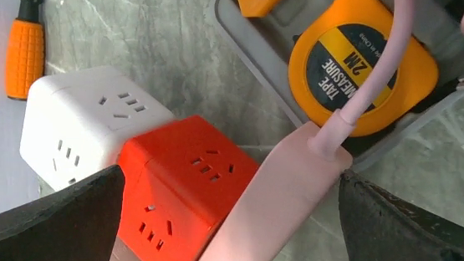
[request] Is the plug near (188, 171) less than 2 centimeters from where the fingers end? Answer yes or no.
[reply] no
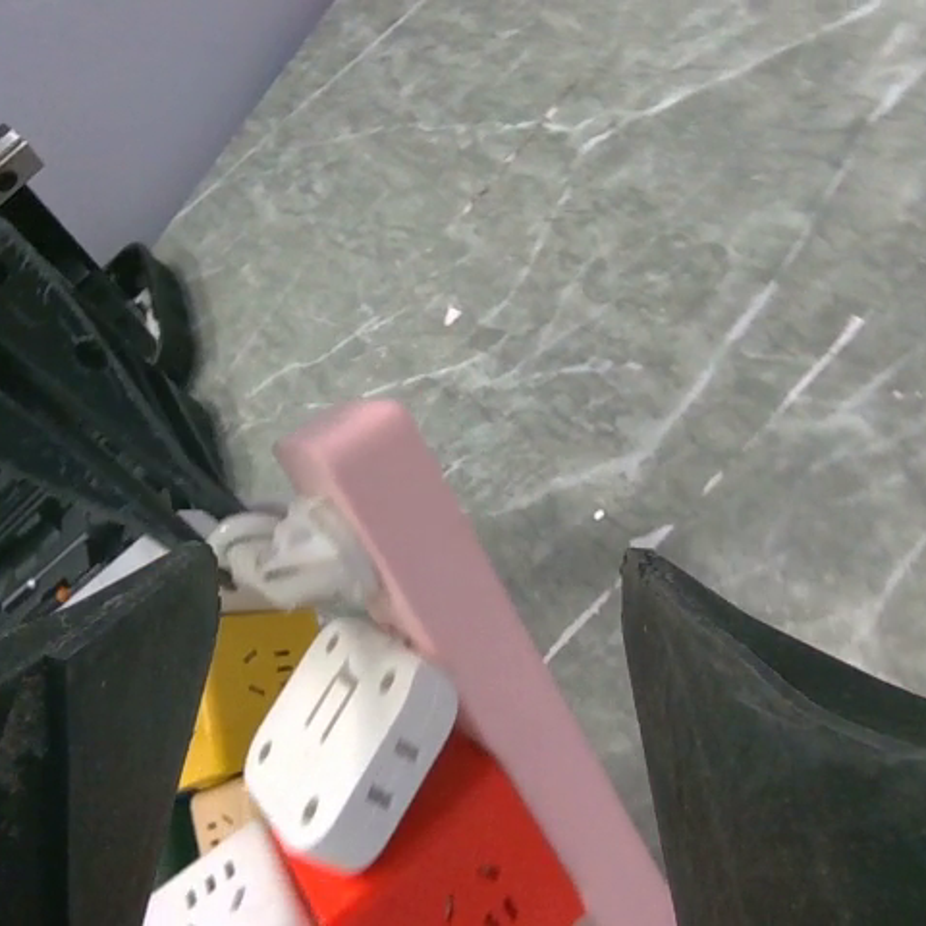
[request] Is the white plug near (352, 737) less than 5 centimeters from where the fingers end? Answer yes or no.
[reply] no
